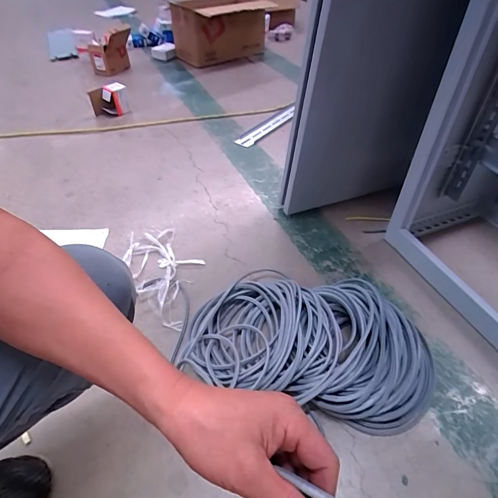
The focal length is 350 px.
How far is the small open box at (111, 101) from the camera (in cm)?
156.0
